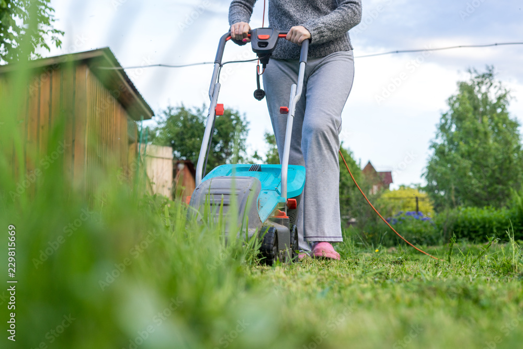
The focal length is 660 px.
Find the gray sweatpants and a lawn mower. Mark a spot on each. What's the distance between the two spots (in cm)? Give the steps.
Gray sweatpants: pixel (313, 135), depth ≈ 290.4 cm
Lawn mower: pixel (253, 180), depth ≈ 256.4 cm
Gap in the image plane ≈ 31.9 cm
Depth gap = 290.4 - 256.4 = 34.0 cm
Distance = sqrt(gap in the image plane^2 + depth gap^2) = sqrt(31.9^2 + 34.0^2) = 46.6 cm
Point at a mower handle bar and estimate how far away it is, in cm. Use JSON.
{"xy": [290, 113], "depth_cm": 286.9}
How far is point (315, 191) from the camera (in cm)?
292.5
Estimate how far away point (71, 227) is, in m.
1.57
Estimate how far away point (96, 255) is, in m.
1.57
